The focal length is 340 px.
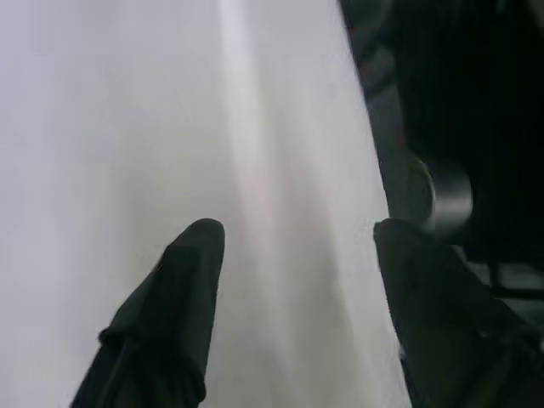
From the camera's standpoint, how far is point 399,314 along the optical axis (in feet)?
0.26

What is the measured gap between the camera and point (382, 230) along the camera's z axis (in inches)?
3.75

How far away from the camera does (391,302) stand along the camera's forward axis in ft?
0.28

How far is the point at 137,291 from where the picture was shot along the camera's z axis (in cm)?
6.6

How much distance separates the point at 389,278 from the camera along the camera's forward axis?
8.7cm

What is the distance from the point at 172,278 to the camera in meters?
0.07
